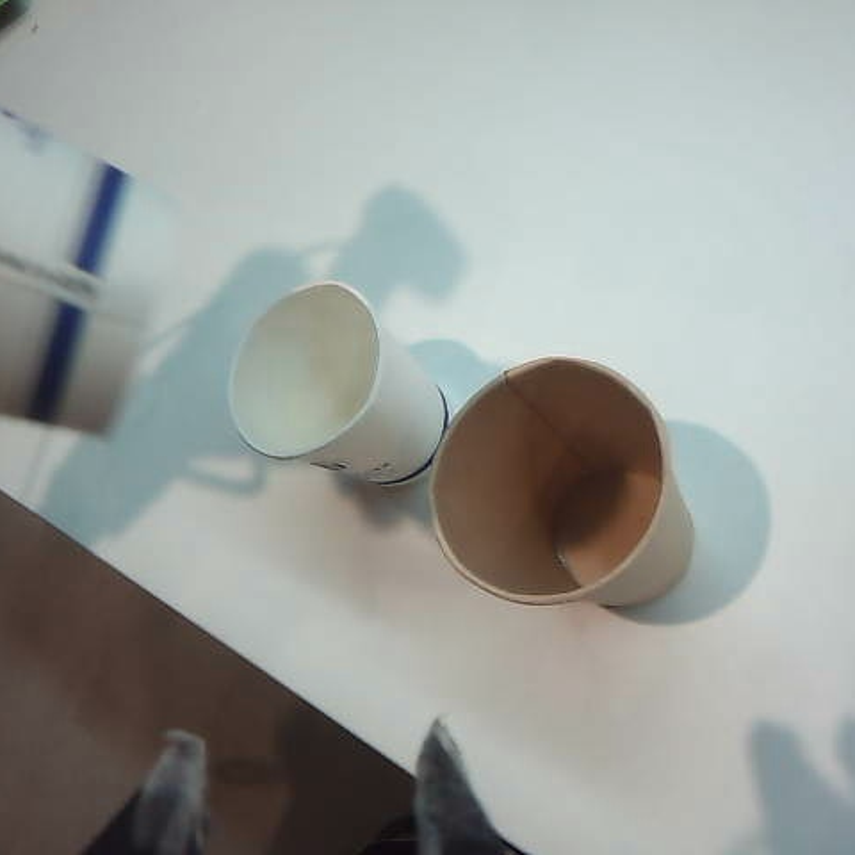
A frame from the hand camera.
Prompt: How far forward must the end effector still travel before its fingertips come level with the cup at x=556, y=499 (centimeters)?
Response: 20.2 cm

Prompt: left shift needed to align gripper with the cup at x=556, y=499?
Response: No

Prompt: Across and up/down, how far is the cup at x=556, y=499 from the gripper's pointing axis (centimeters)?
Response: Right by 7.1 cm, then down by 11.5 cm

